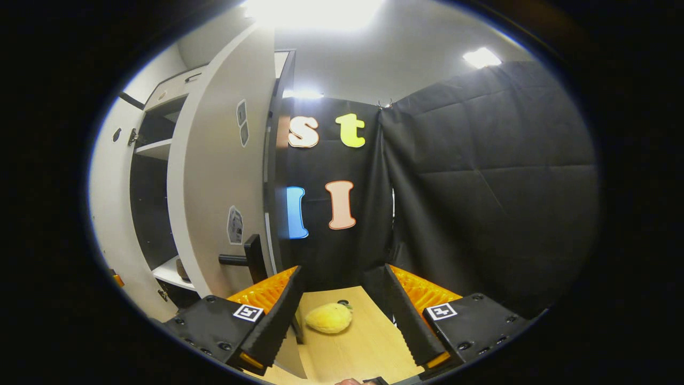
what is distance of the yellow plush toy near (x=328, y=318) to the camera 45.9 cm
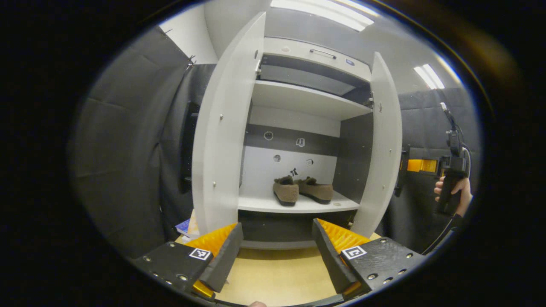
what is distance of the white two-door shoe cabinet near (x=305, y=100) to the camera 47.8 cm
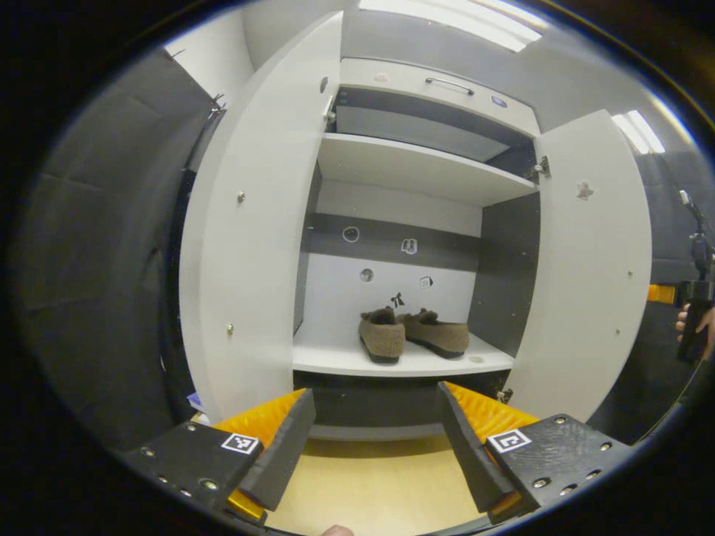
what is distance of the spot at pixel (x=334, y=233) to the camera 60.7 cm
